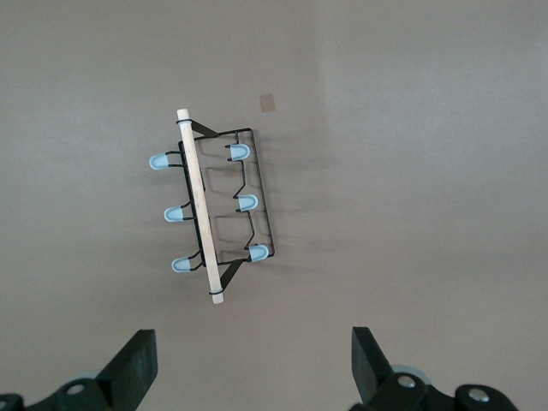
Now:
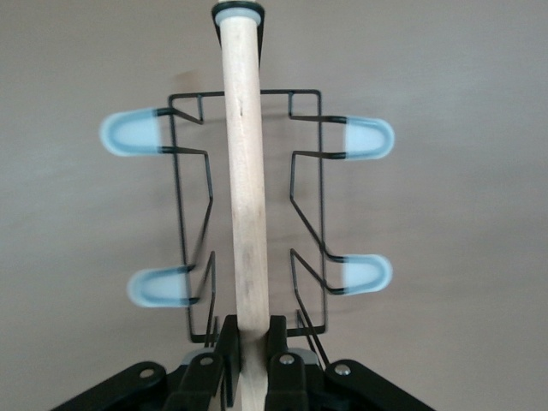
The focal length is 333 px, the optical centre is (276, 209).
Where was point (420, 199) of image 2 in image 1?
[399, 190]
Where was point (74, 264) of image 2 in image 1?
[176, 205]
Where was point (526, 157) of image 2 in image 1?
[467, 172]
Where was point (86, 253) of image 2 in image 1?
[184, 199]
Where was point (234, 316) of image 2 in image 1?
on the gripper
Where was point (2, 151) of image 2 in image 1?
[142, 130]
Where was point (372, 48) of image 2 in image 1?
[380, 94]
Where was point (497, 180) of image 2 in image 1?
[448, 184]
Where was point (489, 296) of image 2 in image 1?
[435, 257]
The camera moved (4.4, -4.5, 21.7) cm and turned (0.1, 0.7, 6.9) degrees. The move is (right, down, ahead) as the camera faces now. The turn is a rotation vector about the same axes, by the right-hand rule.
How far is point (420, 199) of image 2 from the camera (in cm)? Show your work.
In image 1: (399, 190)
Lens distortion: small
Without the rotation = (399, 190) rotated by (-0.1, -0.7, -6.9) degrees = (391, 176)
Shift in x = 391 - 420 = -29 px
Pixels from centre = 391 - 276 = 115 px
Depth = (focal length * move right - pixels from centre * move ahead) / shift = (333 * 4.4 - 115 * 21.7) / (-29) = (1465.2 - 2495.5) / (-29) = -1030.3 / (-29) = 35.5 cm
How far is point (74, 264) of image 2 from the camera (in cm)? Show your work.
In image 1: (176, 205)
Lens distortion: small
Without the rotation = (176, 205) rotated by (-0.1, -0.7, -6.9) degrees = (172, 218)
Shift in x = 172 - 74 = 98 px
Pixels from centre = 172 - 276 = -104 px
Depth = (focal length * move right - pixels from centre * move ahead) / shift = (333 * 4.4 - (-104) * 21.7) / 98 = (1465.2 - (-2256.8)) / 98 = 3722 / 98 = 38.0 cm
